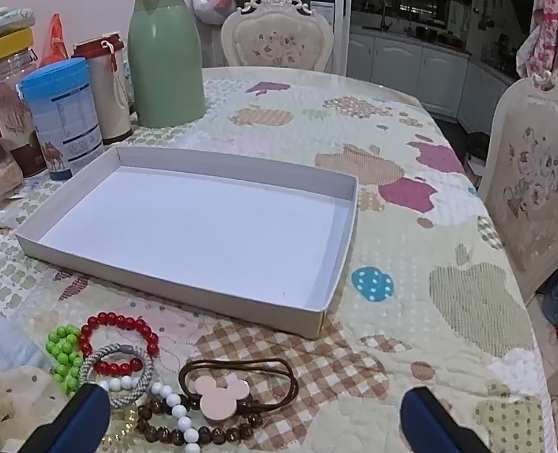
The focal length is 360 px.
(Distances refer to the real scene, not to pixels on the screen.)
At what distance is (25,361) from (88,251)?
0.159 metres

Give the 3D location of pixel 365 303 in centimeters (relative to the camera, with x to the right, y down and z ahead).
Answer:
(7.5, 6.4, 29.5)

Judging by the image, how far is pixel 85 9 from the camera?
0.696m

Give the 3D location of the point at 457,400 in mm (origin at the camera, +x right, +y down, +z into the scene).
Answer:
(139, 125, 220)

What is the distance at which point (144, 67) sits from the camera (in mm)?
538

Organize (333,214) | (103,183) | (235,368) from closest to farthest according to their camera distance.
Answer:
(235,368) < (333,214) < (103,183)

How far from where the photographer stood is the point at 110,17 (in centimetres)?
80.5

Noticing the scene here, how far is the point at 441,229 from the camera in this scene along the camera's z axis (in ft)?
1.269

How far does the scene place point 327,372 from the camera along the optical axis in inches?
9.44

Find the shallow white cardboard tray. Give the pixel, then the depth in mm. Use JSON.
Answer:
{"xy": [268, 282], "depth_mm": 309}

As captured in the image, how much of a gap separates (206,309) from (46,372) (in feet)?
0.456

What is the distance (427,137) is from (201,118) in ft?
1.371

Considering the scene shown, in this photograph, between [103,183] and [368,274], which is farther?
[103,183]

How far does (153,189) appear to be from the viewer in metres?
0.428

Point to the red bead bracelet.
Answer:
[119,333]

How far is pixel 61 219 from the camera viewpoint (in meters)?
0.381

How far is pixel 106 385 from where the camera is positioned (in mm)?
213

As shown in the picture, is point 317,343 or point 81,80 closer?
point 317,343

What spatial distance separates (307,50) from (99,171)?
129.7cm
